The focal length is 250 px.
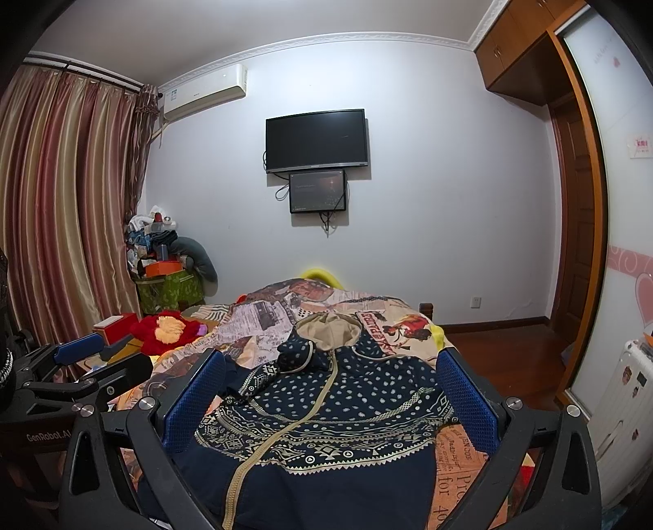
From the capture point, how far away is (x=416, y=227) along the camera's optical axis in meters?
1.718

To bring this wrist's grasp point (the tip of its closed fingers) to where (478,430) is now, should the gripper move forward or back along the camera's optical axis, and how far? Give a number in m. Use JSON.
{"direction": "back", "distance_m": 0.060}

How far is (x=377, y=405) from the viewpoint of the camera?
0.428m

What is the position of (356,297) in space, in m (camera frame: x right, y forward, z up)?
(0.115, 1.061, -0.093)

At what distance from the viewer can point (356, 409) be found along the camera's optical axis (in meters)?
0.420

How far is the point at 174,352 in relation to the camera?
1.954ft

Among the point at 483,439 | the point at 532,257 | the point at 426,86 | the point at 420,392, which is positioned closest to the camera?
the point at 483,439

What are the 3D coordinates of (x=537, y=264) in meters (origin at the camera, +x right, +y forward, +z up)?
(1.811, 1.630, 0.091)

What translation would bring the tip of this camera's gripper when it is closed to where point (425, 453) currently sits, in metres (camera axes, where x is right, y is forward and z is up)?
(0.119, 0.111, -0.188)

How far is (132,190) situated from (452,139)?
2.734 meters

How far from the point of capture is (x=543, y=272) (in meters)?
1.635

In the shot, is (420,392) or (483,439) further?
(420,392)

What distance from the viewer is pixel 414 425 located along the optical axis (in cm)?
32.3

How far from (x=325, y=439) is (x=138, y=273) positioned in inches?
76.35

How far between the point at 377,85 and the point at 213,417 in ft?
7.046

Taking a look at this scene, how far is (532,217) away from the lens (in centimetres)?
155.4

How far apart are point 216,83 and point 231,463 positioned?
235.8cm

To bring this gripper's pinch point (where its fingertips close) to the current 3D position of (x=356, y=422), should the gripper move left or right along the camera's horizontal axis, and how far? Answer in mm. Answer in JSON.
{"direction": "right", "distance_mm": 45}

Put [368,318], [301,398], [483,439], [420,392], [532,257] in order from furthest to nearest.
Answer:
[532,257], [368,318], [301,398], [420,392], [483,439]

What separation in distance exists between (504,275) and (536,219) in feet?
1.949

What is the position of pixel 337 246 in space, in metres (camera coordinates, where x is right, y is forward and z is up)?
(0.059, 1.821, 0.213)

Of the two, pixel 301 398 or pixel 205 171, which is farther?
pixel 205 171

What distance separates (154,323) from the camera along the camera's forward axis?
782mm

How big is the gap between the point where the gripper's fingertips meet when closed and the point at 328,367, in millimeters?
485

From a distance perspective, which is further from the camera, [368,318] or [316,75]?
[316,75]

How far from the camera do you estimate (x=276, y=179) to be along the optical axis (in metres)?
1.758

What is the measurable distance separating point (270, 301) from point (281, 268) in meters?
0.888
